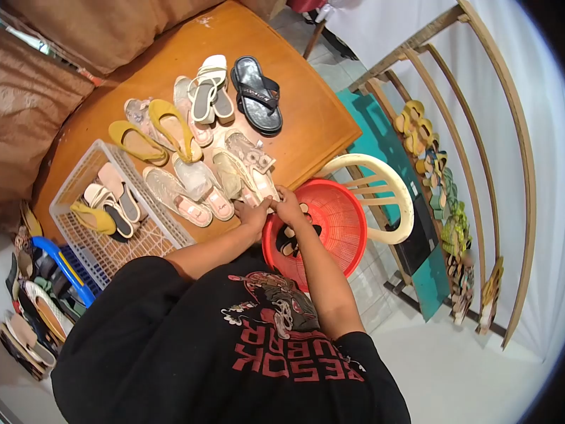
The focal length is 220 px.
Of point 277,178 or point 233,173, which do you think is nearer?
point 233,173

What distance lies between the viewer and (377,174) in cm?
67.9

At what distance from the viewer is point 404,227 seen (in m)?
0.737

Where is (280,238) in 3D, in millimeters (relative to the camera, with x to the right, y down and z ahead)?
(-7, 120, 997)

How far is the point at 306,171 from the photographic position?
0.703m

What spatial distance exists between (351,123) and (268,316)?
2.262ft

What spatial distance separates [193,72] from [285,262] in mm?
853

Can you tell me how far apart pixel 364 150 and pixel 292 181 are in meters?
0.411

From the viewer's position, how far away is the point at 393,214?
0.938m

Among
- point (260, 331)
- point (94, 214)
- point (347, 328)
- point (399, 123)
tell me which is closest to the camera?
point (260, 331)

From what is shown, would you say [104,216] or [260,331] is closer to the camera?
[260,331]

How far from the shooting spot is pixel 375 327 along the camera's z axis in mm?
1712

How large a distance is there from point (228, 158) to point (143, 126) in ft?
0.996

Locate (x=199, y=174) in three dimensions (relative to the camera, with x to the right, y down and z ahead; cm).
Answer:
(-23.1, -10.6, 57.7)

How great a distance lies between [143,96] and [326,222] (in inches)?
38.43

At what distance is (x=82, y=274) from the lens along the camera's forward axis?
0.455 metres

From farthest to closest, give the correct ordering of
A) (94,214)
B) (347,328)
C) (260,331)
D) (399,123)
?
(399,123) > (94,214) > (347,328) > (260,331)

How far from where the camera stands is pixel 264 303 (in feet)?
0.976

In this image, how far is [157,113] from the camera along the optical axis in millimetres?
513

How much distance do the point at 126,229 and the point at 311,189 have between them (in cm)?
78.9

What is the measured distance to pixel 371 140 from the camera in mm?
891

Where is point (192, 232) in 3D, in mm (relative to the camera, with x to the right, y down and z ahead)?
(-285, 65, 651)
